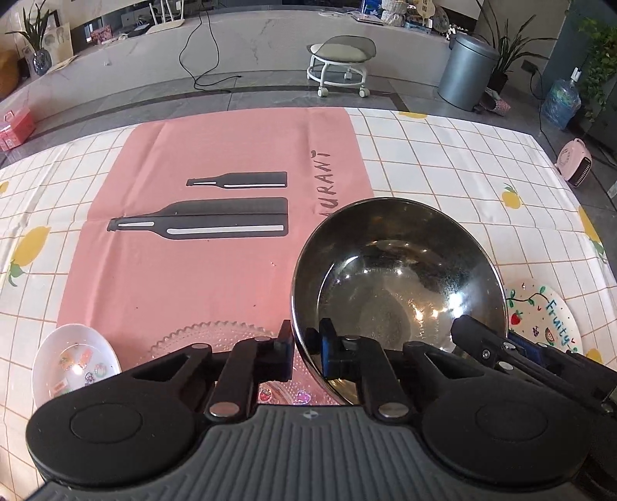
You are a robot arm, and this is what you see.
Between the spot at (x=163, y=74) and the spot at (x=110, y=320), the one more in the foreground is the spot at (x=110, y=320).
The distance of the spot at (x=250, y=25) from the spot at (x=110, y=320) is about 140.1 cm.
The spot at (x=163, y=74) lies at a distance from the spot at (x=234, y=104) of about 55.2 cm.
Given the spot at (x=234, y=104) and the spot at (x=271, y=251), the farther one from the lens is the spot at (x=234, y=104).
